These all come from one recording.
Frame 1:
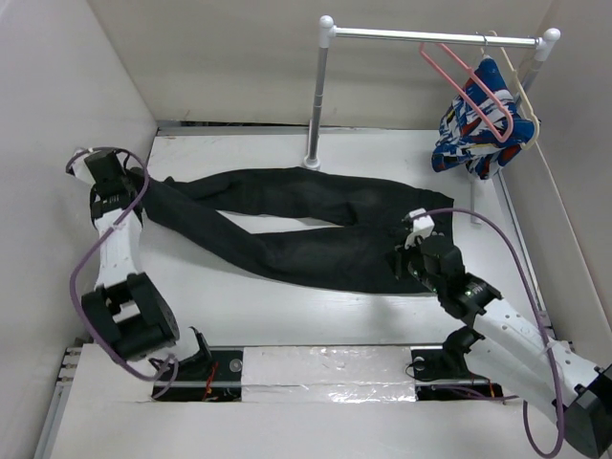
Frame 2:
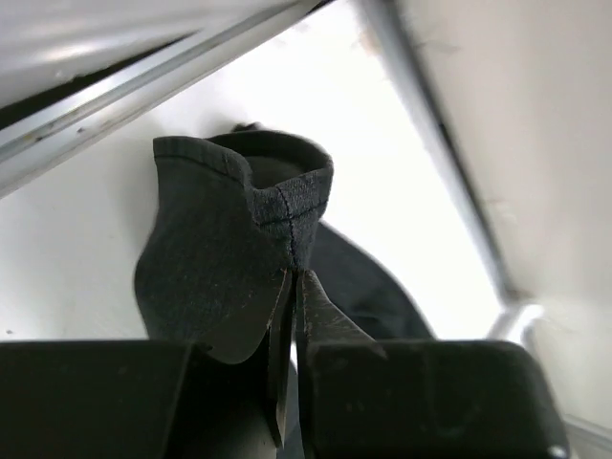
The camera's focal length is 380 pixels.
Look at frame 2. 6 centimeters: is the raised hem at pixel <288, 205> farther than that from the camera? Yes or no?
Yes.
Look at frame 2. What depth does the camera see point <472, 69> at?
Approx. 45.0 centimeters.
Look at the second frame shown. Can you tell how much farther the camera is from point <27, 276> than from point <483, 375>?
Approx. 22.9 centimeters.
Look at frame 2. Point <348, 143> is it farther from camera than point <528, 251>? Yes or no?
No.
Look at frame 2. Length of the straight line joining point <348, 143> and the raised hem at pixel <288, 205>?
Approx. 31.1 centimeters.
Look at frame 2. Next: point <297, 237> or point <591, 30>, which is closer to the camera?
Point <297, 237>.
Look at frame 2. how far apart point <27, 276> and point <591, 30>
Approx. 52.6 centimeters.
